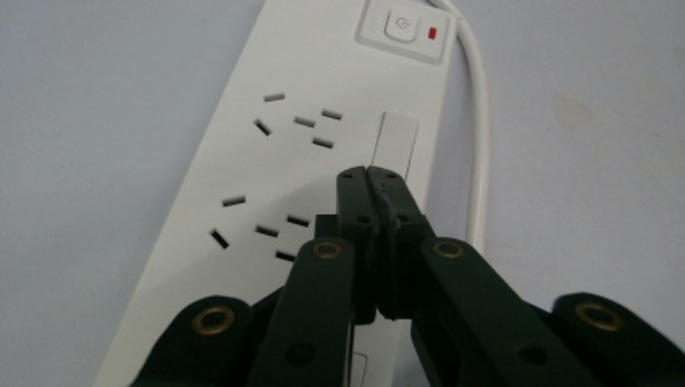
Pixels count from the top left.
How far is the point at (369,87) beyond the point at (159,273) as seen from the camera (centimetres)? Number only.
3.1
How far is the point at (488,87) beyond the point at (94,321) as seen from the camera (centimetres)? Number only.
5.0
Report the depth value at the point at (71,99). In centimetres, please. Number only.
15.5
